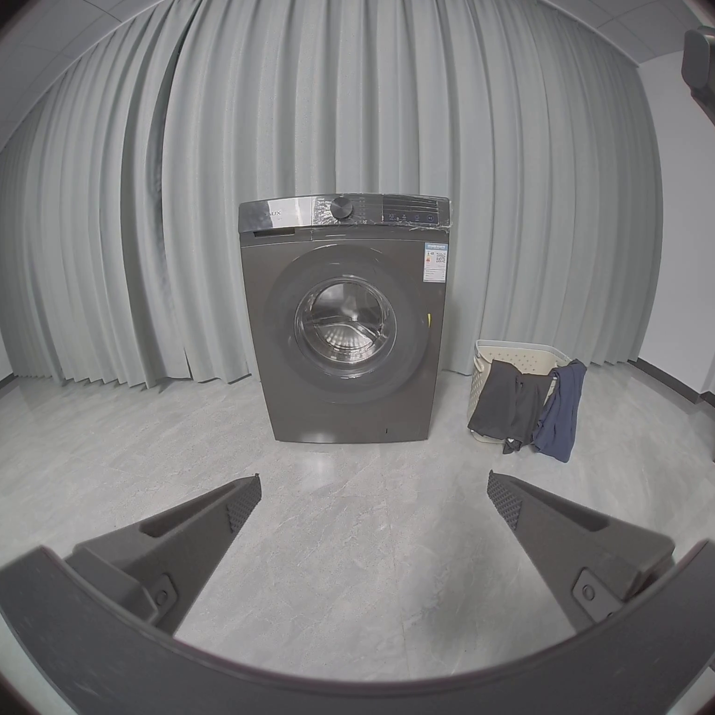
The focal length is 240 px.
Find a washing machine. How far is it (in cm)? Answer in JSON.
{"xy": [343, 274], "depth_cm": 61.9}
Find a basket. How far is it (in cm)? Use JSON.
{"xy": [532, 358], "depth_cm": 93.0}
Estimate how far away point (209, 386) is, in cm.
126.7
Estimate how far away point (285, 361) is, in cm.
70.7
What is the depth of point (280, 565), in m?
0.466
